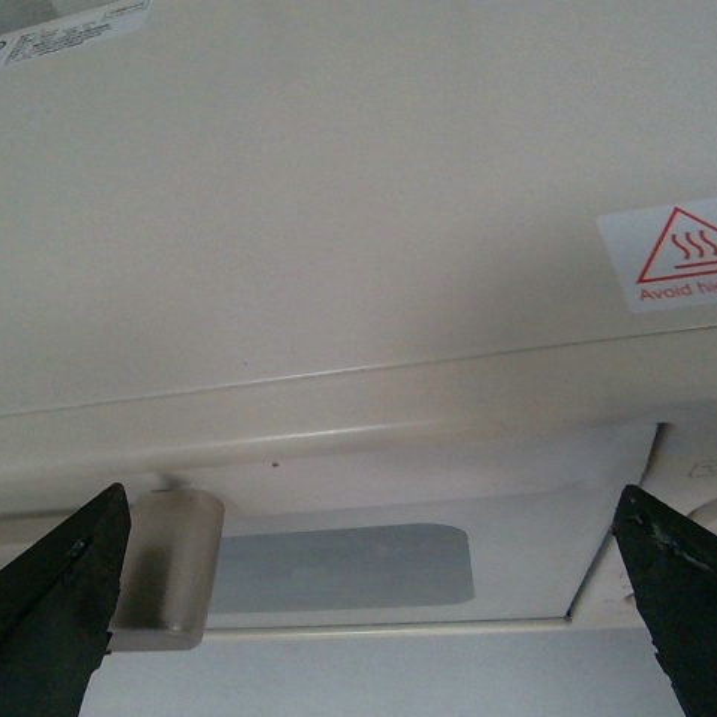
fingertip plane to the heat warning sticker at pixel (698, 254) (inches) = 0.6
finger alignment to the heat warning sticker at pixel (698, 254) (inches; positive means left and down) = (-2.1, -1.5)
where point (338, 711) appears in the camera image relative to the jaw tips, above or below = below
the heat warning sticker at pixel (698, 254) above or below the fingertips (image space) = above
